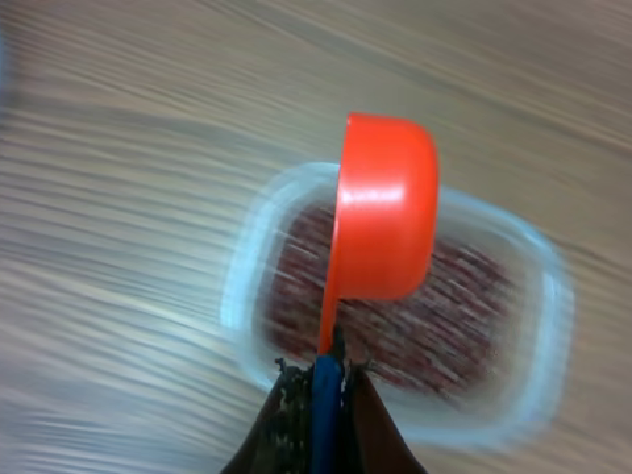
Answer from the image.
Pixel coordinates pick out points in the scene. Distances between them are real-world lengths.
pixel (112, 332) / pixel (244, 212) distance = 10.5 cm
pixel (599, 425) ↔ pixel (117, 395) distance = 30.4 cm
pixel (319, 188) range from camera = 21.0 cm
